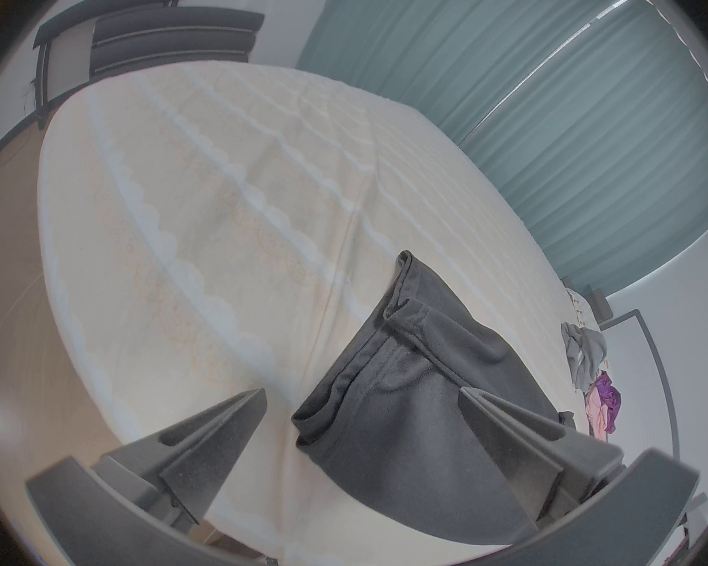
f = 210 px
**Find the depth of point [398, 154]. A rough figure will do. Write numbers in words.**
three hundred fifty-seven millimetres

**Which sits further from the lens, point [493, 163] or point [554, 297]?**
point [493, 163]

**I'm trying to figure out how much farther back point [440, 340] is than point [203, 344]. Any idea? A rough figure will do. Write numbers in words.**
seventy-three millimetres

**What distance is point [282, 159] from the camera at? A rough figure will do. Write numbers in words.**
one hundred eighty-nine millimetres

